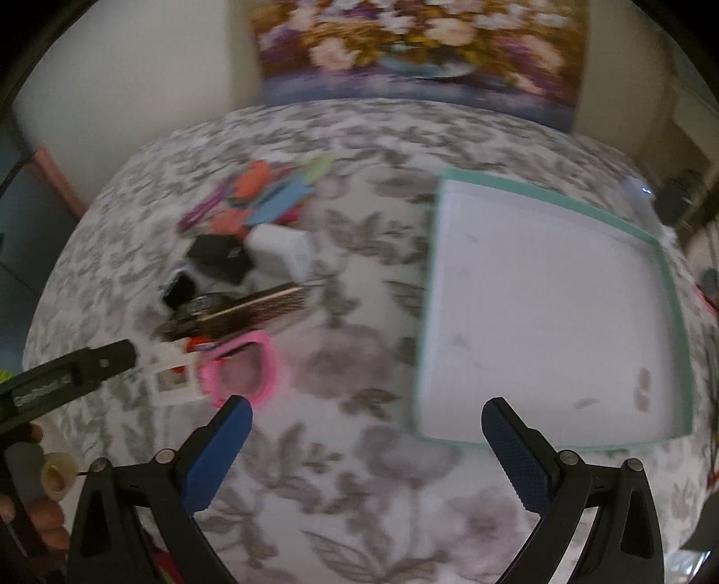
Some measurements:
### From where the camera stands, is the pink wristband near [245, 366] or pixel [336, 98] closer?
The pink wristband near [245, 366]

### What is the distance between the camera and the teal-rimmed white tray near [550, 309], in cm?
18.9 cm

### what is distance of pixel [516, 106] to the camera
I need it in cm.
31.9 cm

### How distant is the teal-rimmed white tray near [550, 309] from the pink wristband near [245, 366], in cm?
24.7 cm

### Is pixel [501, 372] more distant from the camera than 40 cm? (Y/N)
N

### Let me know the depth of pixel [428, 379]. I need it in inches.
7.1 in

